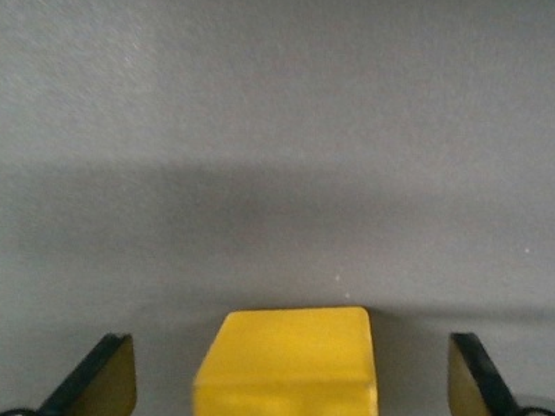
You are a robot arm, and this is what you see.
Query: What is the direct line distance between the block @ column 286, row 397 and the surface at column 461, row 85? Reply in plain English.
Result: Around 111 mm.
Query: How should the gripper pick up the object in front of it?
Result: Close the jaws on its sides
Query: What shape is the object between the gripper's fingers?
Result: It is box-shaped, with flat faces and slightly rounded corners.
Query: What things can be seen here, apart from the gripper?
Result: A yellow block, a grey surface
Query: Determine whether the surface at column 233, row 107 is located at a distance greater than 300 mm from the camera.
Result: No
